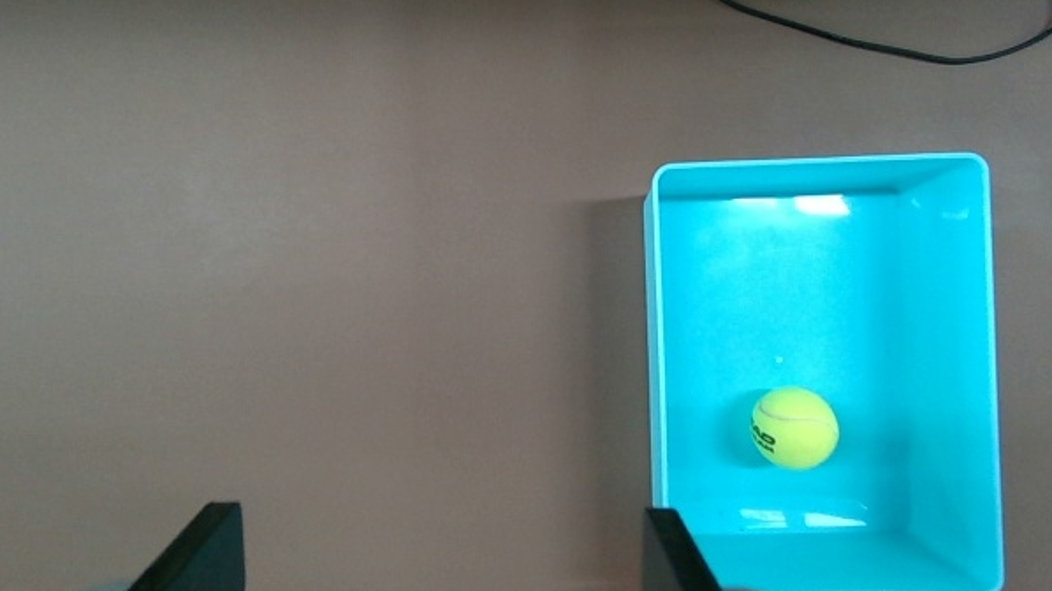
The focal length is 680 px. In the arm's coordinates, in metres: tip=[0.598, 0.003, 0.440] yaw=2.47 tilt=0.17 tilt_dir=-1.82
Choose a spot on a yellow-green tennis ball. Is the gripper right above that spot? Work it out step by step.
Yellow-green tennis ball: at (796, 431)
Where the gripper would land: (512, 362)
Gap right in the image ~ 0.221 m
Gap up in the image ~ -0.049 m
Image right, in the arm's axes = (cos(yaw), sin(yaw)) = (cos(2.47), sin(2.47)) = (-0.783, 0.622)
Image up, in the arm's axes = (-sin(yaw), cos(yaw)) = (-0.622, -0.783)
Move = gap right * image right + gap up * image up = 0.221 * (-0.783, 0.622) + (-0.049) * (-0.622, -0.783) = (-0.143, 0.176) m
Target = tip + move = (0.598, 0.003) + (-0.143, 0.176) = (0.455, 0.179) m
Length of the move = sqrt((-0.143)**2 + 0.176**2) = 0.227 m
Lined up (within 0.02 m)? 0.227 >= 0.02, so no
